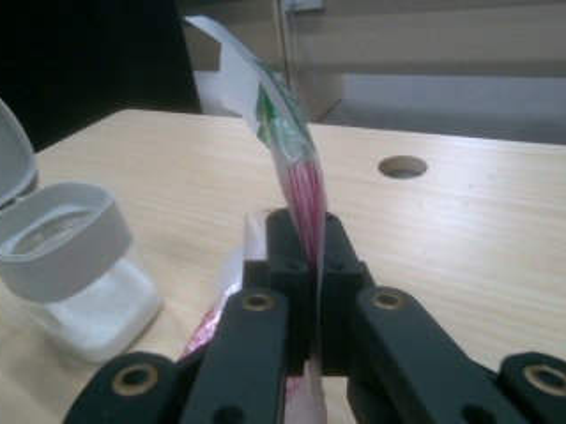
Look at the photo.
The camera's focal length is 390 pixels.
Hey, which is nearer the camera, the spot at (41, 175) or the spot at (543, 295)?
(A) the spot at (543, 295) (B) the spot at (41, 175)
Answer: A
What's the distance to the spot at (6, 249) from the camera position?
(A) 23.1 cm (B) 48.0 cm
Answer: A
is the spot at (559, 57) nearer to camera compared to the spot at (367, 299)
(A) No (B) Yes
Answer: A
